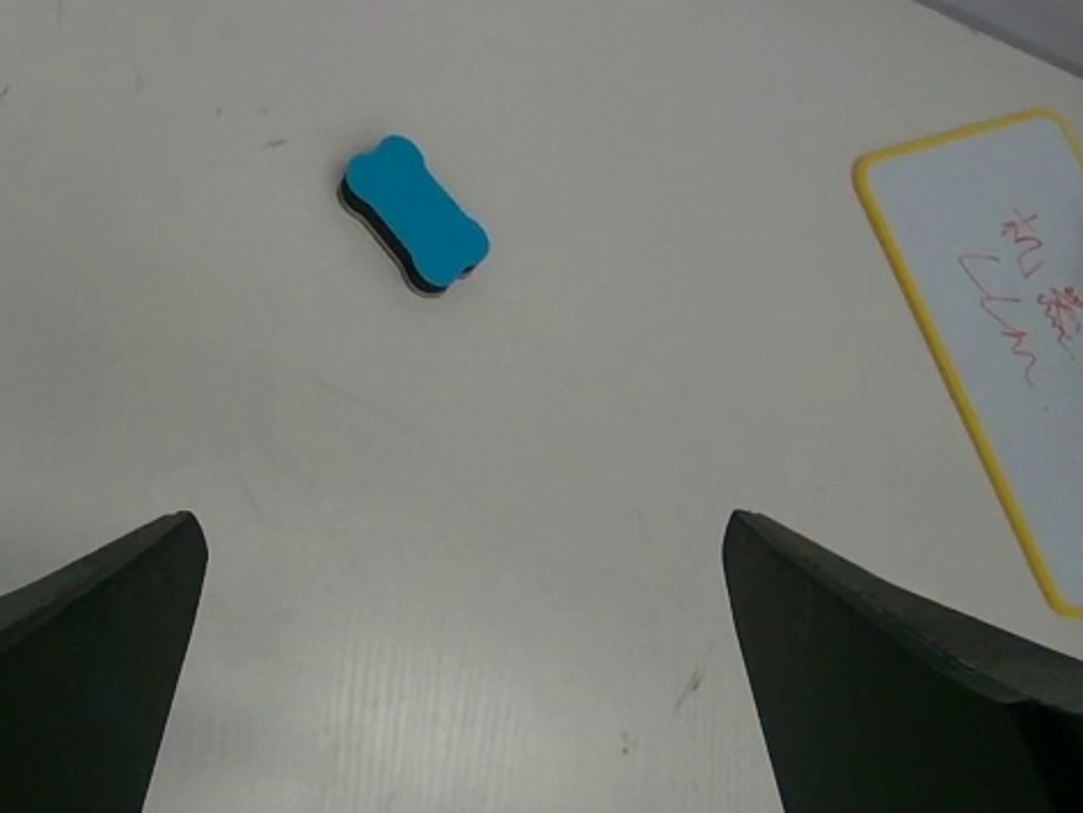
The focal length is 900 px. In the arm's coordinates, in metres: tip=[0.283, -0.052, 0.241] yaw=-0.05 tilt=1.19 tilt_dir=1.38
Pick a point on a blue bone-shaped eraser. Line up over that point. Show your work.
Blue bone-shaped eraser: at (390, 191)
Where the gripper would land: (278, 620)
Error right in the picture ≈ 0.038 m
Error up in the picture ≈ 0.190 m
Picture right, in the arm's axes = (cos(yaw), sin(yaw)) = (cos(-0.05), sin(-0.05)) = (0.999, -0.050)
Picture up, in the arm's axes = (-sin(yaw), cos(yaw)) = (0.050, 0.999)
Move = error right · picture right + error up · picture up = 0.038 · (0.999, -0.050) + 0.190 · (0.050, 0.999) = (0.047, 0.188) m
Target = tip + move = (0.283, -0.052) + (0.047, 0.188) = (0.330, 0.136) m
Distance to move = √(0.047² + 0.188²) = 0.194 m
Lined up already (within 0.02 m)? 0.194 ≥ 0.02, so no
